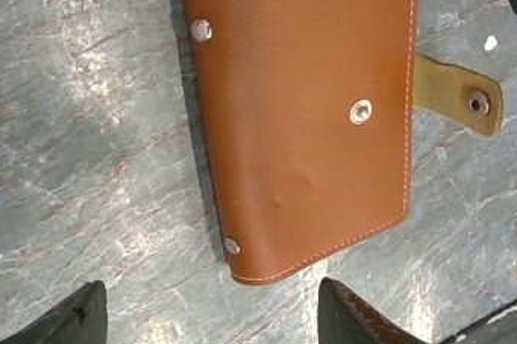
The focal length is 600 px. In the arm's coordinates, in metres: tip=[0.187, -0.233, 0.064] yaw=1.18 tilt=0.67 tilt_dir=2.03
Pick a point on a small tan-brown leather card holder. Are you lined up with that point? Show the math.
Small tan-brown leather card holder: at (310, 105)
Going straight down, the gripper lands at: (130, 224)
Offset right in the image ≈ 0.057 m
Offset up in the image ≈ 0.038 m
Image right, in the arm's axes = (cos(yaw), sin(yaw)) = (cos(1.18), sin(1.18)) = (0.381, 0.925)
Image up, in the arm's axes = (-sin(yaw), cos(yaw)) = (-0.925, 0.381)
Move = offset right × image right + offset up × image up = 0.057 × (0.381, 0.925) + 0.038 × (-0.925, 0.381) = (-0.013, 0.067) m
New position = tip + move = (0.187, -0.233) + (-0.013, 0.067) = (0.174, -0.166) m
Length of the move = √((-0.013)² + 0.067²) = 0.068 m
Lined up (within 0.02 m)? 0.068 ≥ 0.02, so no
